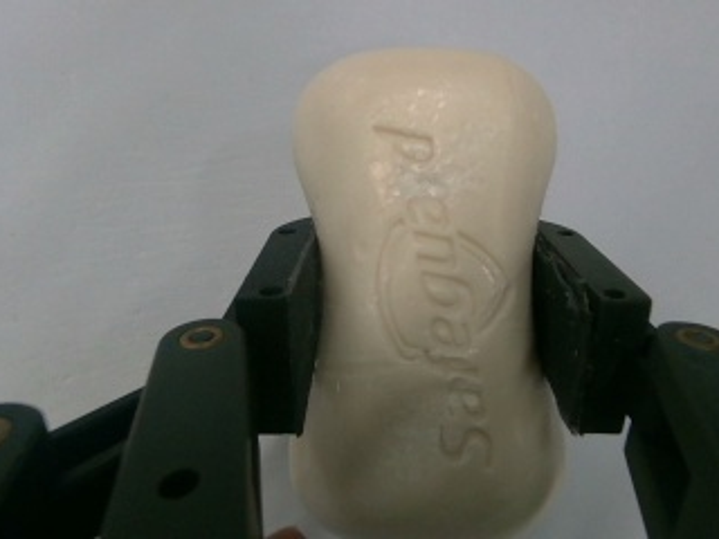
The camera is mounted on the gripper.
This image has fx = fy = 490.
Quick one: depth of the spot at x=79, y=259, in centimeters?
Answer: It's roughly 12.9 centimeters from the lens.
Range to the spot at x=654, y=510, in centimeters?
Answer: It's roughly 6.8 centimeters from the lens.
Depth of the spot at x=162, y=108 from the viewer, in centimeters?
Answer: Estimated at 13.4 centimeters.
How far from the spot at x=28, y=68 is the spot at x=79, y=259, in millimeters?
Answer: They're about 54 millimeters apart.
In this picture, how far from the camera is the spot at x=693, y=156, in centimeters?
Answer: Roughly 13.6 centimeters.
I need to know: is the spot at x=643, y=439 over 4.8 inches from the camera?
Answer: Nope.
